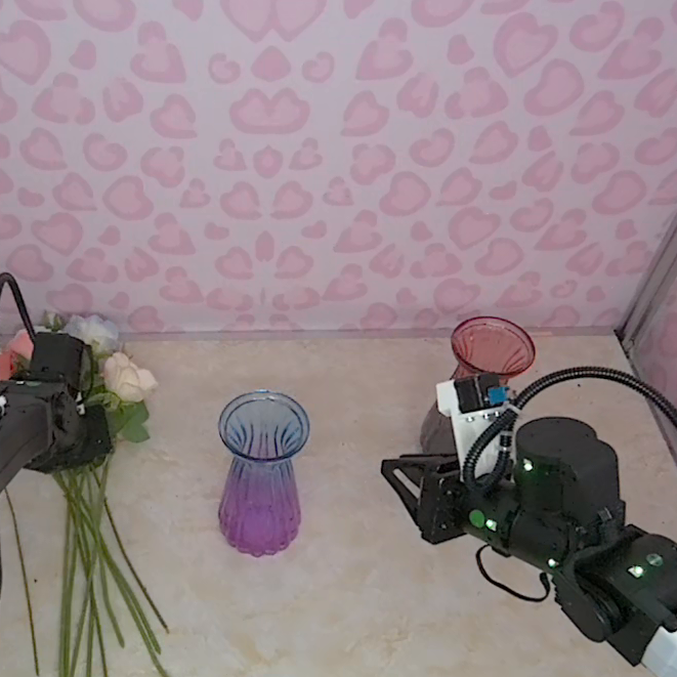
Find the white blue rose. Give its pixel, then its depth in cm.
(109, 328), 114.4 cm
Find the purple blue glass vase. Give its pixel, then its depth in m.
(263, 432), 0.895 m
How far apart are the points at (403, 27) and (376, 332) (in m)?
0.483
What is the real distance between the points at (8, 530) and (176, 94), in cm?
60.0
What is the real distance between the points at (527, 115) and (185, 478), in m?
0.656
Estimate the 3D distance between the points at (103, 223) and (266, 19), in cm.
35.8
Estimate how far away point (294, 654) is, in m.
0.909
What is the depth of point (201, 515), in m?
1.028
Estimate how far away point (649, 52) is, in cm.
92.7
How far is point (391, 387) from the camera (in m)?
1.174
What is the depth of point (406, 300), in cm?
122.2
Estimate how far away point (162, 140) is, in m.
1.012
